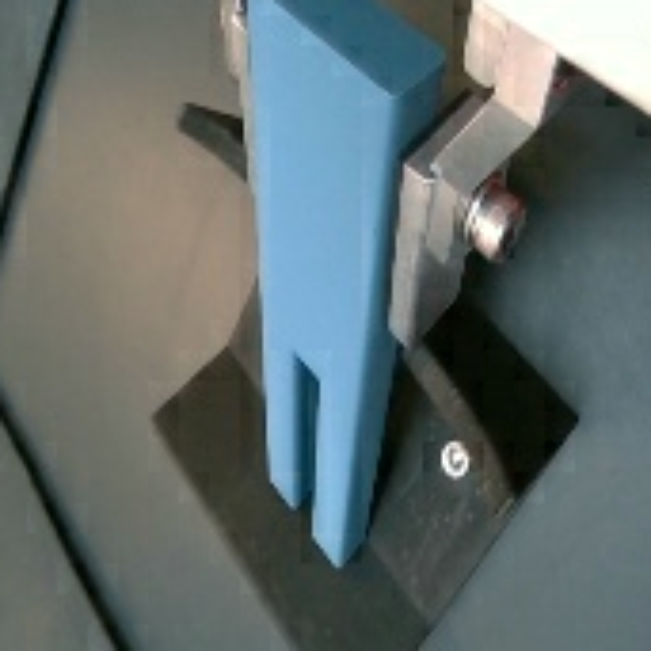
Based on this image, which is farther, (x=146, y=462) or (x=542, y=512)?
(x=146, y=462)

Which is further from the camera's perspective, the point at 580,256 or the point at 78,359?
the point at 78,359

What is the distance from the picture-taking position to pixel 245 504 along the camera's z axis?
0.23 m

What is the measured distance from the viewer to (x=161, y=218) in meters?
0.28

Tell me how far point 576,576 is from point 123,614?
235 mm

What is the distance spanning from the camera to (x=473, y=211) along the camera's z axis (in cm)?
10.5

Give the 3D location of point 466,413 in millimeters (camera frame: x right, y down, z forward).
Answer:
(34, 16, 142)

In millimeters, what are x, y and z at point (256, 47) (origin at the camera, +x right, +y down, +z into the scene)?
(-14, -43, 124)

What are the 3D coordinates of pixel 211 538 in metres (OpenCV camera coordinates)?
(-0.054, 0.076, 0.278)

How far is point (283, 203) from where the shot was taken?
0.464 ft

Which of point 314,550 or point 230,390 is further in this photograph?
point 230,390

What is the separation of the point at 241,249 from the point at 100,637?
0.18 meters

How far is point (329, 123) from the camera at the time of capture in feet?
0.39

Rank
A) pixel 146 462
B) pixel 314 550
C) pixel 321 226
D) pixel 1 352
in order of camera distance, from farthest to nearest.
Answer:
pixel 1 352
pixel 146 462
pixel 314 550
pixel 321 226

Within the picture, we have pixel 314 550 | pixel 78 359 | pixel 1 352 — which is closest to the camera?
pixel 314 550

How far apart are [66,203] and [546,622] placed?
0.915ft

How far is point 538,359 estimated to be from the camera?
0.637 feet

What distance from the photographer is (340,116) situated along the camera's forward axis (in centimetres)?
11.4

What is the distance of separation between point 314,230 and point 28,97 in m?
0.26

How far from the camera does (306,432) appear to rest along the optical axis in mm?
202

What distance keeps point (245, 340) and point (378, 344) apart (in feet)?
0.38

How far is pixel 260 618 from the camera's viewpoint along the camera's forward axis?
264mm

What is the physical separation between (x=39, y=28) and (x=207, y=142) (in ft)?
0.64
